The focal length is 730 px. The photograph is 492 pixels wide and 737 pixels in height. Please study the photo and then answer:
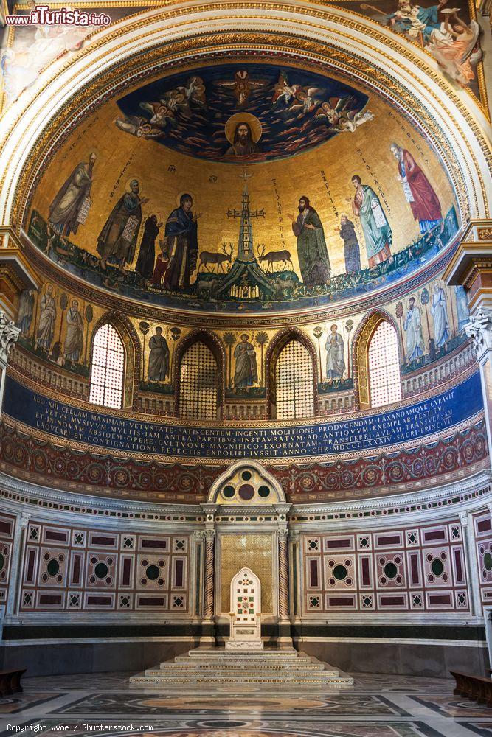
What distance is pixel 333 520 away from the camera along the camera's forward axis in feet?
82.4

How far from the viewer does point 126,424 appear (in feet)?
84.0

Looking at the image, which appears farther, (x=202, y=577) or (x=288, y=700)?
(x=202, y=577)

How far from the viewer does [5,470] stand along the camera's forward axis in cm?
2070

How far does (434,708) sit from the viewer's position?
14672 mm

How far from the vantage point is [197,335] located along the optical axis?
92.0ft

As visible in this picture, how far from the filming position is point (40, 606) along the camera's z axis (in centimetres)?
2162

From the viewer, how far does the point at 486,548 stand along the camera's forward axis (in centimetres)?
1986

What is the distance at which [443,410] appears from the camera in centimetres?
2261

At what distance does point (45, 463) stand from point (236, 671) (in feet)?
27.8

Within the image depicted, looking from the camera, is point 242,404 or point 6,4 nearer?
point 6,4

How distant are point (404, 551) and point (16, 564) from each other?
11.8 m

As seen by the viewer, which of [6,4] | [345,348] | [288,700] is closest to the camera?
[288,700]

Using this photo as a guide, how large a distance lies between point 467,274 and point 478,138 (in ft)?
13.5

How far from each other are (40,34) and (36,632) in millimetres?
18036

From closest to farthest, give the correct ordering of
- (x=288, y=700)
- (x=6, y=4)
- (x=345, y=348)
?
(x=288, y=700) < (x=6, y=4) < (x=345, y=348)

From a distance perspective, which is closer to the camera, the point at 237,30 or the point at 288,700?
the point at 288,700

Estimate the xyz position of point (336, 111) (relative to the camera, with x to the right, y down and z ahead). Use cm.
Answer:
(309, -876, 2486)

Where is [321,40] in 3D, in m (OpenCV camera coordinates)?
(2.40, -10.34, 22.98)

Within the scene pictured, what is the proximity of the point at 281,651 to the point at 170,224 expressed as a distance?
15.6m

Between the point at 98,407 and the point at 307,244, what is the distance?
10.0 metres

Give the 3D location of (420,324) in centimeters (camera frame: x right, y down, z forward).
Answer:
(580, -146, 2431)

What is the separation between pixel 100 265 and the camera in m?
26.0
